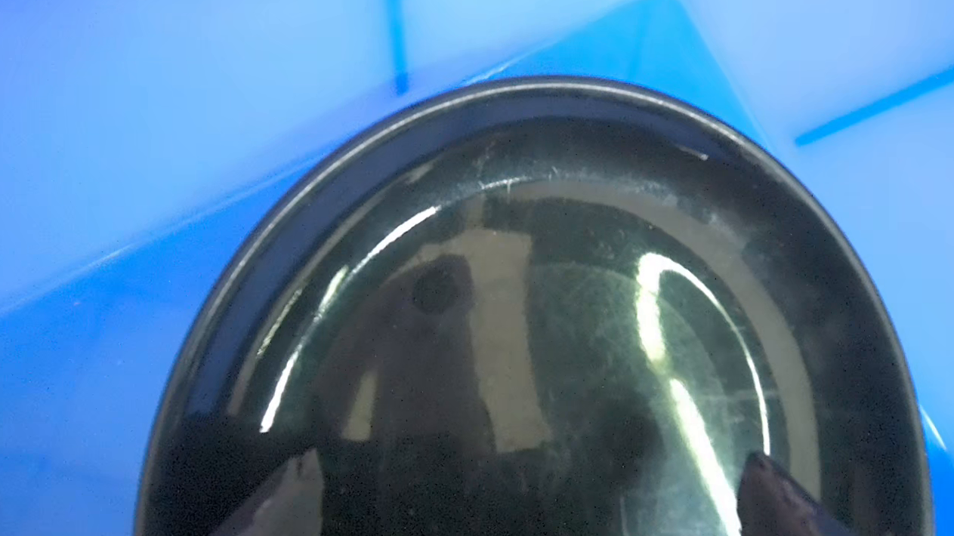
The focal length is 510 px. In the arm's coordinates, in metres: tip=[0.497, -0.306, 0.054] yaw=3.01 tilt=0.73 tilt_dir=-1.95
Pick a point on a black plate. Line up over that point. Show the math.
Black plate: at (555, 296)
Where the gripper would land: (523, 470)
Offset right in the picture ≈ 0.007 m
Offset up in the picture ≈ 0.032 m
Picture right, in the arm's axes = (cos(yaw), sin(yaw)) = (cos(3.01), sin(3.01)) = (-0.991, 0.131)
Picture up, in the arm's axes = (-sin(yaw), cos(yaw)) = (-0.131, -0.991)
Move = offset right × picture right + offset up × picture up = 0.007 × (-0.991, 0.131) + 0.032 × (-0.131, -0.991) = (-0.011, -0.031) m
New position = tip + move = (0.497, -0.306) + (-0.011, -0.031) = (0.486, -0.337) m
Length of the move = √((-0.011)² + (-0.031)²) = 0.033 m
Lined up before moving (within 0.02 m)? 0.033 ≥ 0.02, so no
